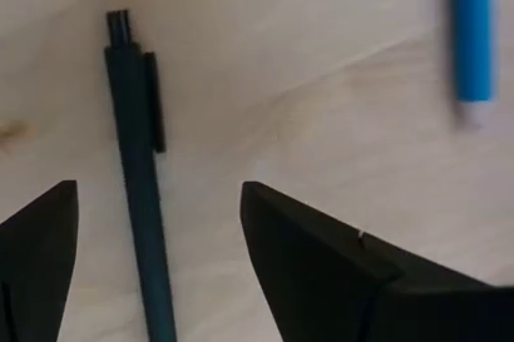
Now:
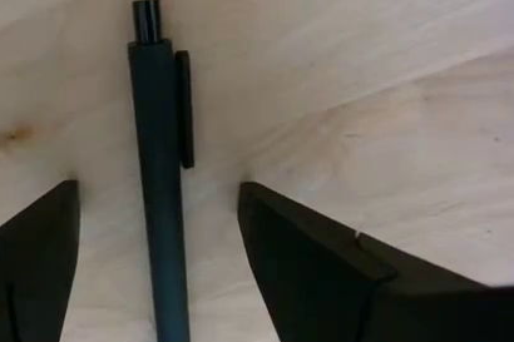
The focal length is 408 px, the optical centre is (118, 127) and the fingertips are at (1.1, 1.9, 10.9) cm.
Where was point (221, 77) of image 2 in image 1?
[184, 71]
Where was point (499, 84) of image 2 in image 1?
[408, 68]
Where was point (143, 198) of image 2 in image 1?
[124, 184]
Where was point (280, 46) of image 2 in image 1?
[231, 43]
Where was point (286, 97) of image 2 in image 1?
[239, 84]
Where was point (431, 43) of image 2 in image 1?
[353, 37]
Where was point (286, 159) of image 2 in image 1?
[243, 140]
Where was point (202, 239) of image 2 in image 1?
[178, 217]
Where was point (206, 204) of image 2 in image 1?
[179, 184]
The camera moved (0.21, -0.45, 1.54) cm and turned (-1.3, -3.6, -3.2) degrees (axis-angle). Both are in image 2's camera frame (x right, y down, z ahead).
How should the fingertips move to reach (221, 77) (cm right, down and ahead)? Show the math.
Match in image 1: (184, 71)
Lens distortion: small, but the point shifts too little to triangulate reliably
Estimated depth: about 9.6 cm
Right of the camera = (x - centre x) * depth / focal length = (221 - 118) * 9.6 / 408 = 2.4 cm
Down from the camera = (y - centre y) * depth / focal length = (77 - 127) * 9.6 / 408 = -1.2 cm
Offset = (right, down, depth) - fingertips = (2.4, -1.2, 9.6) - (1.1, 1.9, 10.9) = (1.3, -3.1, -1.3) cm
Between the fingers? no
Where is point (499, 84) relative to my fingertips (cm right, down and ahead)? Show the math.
Match in image 1: (408, 68)
Lens distortion: small
Without the rotation = (408, 68) rotated by (1.3, 3.6, 3.2) degrees = (453, 73)
Shift in x = 453 - 499 = -46 px
Pixels from centre = 453 - 118 = 335 px
Depth = (focal length * move right - pixels from centre * move ahead) / shift = (408 * 0.21 - 335 * 1.54) / (-46) = (85.68 - 515.9) / (-46) = -430.22 / (-46) = 9.4 cm
Right of the camera = (x - centre x) * depth / focal length = (499 - 118) * 9.4 / 408 = 8.8 cm
Down from the camera = (y - centre y) * depth / focal length = (84 - 127) * 9.4 / 408 = -1.0 cm
Offset = (right, down, depth) - fingertips = (8.8, -1.0, 9.4) - (1.1, 1.9, 10.9) = (7.7, -2.9, -1.5) cm
Between the fingers? no
